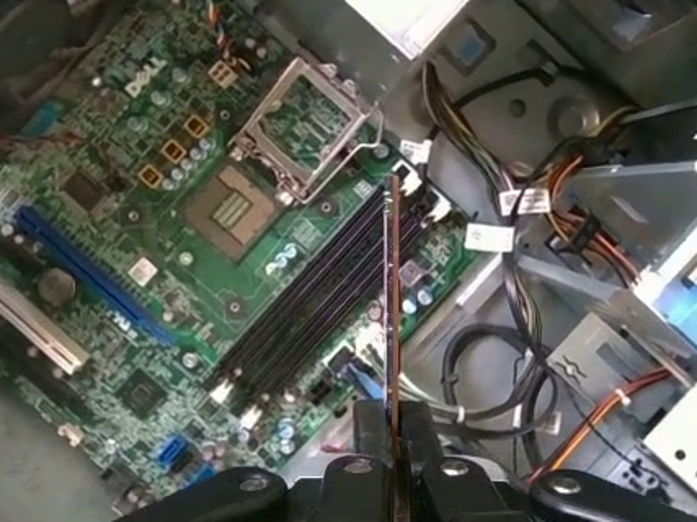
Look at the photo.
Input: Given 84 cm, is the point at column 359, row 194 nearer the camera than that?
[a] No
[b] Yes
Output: b
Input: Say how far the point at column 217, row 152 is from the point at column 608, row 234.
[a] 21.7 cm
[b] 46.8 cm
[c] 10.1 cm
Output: a
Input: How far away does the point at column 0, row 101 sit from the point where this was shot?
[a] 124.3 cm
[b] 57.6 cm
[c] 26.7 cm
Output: c
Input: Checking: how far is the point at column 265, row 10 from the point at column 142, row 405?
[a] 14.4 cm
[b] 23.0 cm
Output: b
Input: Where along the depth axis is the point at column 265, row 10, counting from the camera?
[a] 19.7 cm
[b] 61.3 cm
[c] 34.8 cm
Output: c
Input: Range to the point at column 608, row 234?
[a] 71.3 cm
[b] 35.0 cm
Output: b
